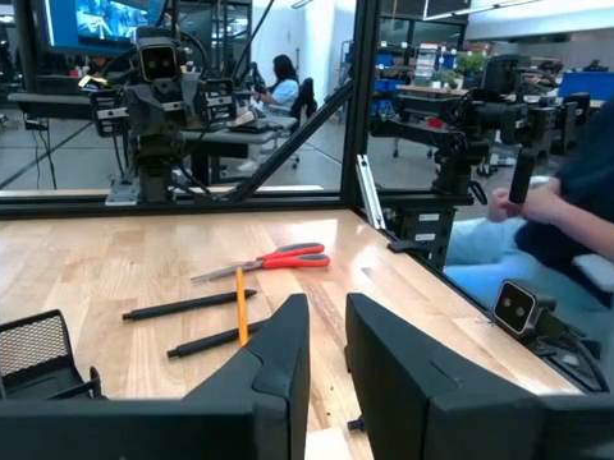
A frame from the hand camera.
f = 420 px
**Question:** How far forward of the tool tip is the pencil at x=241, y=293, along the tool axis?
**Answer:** About 30.4 cm

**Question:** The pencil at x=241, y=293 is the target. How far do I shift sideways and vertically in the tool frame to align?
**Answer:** 6.0 cm left, 15.8 cm down

